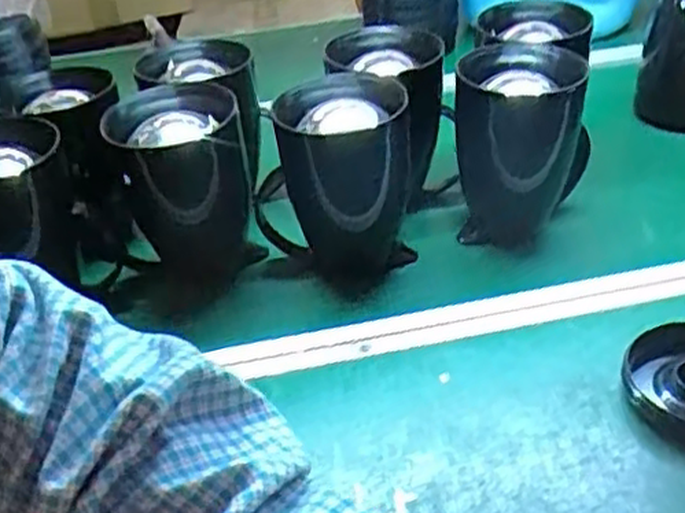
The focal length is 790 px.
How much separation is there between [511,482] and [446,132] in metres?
0.468

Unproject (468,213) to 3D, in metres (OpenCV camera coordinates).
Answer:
(0.146, -0.050, 0.911)

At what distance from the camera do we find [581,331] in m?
0.754

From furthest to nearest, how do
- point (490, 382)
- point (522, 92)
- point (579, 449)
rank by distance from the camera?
point (522, 92)
point (490, 382)
point (579, 449)

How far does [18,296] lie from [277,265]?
1.922ft

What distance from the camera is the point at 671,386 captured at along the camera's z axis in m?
0.674

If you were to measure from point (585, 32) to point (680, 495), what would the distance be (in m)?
0.547

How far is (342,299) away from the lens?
849mm

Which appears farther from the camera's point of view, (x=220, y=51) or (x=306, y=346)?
(x=220, y=51)

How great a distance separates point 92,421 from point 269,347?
1.624 ft

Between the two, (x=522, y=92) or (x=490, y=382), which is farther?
(x=522, y=92)

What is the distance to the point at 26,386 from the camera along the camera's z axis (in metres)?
0.261

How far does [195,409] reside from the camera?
280mm

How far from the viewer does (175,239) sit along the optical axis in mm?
853

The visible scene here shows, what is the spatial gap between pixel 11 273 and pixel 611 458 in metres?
0.499

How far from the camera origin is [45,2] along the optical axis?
79.86 inches

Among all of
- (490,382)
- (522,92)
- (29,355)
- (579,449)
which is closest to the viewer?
(29,355)

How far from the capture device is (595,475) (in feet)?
2.008

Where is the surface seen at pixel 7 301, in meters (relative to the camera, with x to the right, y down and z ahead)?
(-0.115, 0.015, 0.273)

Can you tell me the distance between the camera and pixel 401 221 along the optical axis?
846mm

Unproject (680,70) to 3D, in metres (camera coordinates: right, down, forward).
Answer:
(0.463, -0.255, 1.076)

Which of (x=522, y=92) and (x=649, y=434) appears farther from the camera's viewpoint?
(x=522, y=92)

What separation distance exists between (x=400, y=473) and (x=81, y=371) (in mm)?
403
